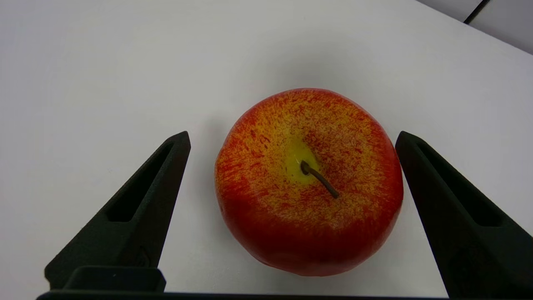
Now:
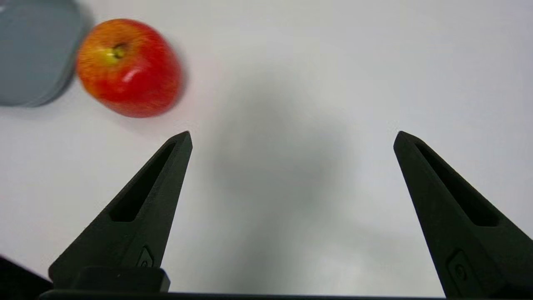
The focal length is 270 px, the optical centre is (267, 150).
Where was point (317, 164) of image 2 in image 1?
out of view
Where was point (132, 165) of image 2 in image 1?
out of view
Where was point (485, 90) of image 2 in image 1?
out of view
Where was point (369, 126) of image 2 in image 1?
out of view
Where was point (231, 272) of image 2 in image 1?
out of view
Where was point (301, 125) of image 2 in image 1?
out of view
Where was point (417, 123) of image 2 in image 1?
out of view
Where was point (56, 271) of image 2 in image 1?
on the gripper
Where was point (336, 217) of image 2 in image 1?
out of view
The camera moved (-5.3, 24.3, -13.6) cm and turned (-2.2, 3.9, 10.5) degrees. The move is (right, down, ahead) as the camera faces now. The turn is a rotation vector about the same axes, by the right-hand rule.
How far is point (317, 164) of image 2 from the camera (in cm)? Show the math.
Match in image 1: out of view, so can't triangulate
Depth ≈ 27.3 cm
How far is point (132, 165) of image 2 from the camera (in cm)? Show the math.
Match in image 1: out of view, so can't triangulate
Depth ≈ 28.3 cm
